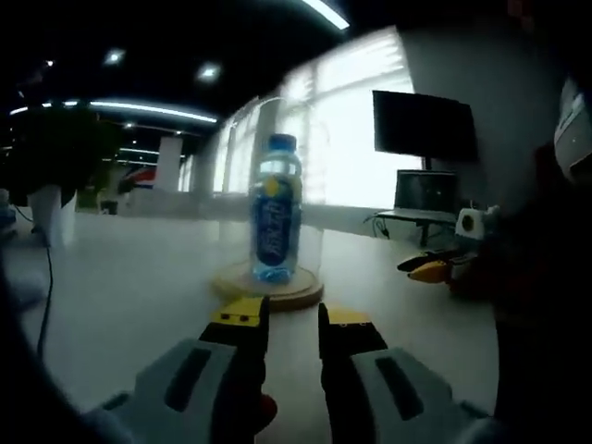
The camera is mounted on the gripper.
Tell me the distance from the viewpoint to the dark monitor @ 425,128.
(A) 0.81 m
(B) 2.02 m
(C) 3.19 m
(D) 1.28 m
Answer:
A
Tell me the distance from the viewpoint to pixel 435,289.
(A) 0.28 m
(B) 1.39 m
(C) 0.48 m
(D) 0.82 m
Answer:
A
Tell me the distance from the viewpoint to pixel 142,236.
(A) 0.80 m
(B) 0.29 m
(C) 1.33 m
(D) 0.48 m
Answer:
D
